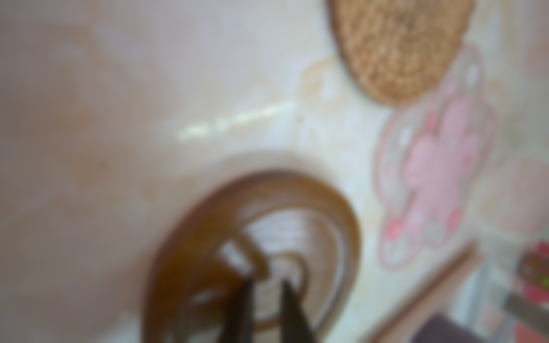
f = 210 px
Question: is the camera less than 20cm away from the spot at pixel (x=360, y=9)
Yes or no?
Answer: yes

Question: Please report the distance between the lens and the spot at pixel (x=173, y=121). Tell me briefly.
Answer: 6.7cm, roughly.

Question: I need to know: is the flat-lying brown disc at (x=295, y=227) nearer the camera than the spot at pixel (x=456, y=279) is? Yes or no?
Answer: yes

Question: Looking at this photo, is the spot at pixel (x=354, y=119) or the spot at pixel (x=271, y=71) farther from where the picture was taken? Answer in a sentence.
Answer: The spot at pixel (x=354, y=119) is further away.

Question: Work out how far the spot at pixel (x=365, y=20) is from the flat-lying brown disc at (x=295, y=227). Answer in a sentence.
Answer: It's about 8.9cm.

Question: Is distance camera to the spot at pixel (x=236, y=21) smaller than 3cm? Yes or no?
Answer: no

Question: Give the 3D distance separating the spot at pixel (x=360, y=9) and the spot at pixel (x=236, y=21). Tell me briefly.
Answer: Roughly 5.3cm.

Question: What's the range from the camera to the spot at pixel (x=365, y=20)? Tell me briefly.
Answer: 8.9cm.

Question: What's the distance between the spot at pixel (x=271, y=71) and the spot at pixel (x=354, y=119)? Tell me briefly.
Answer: Around 5.2cm.

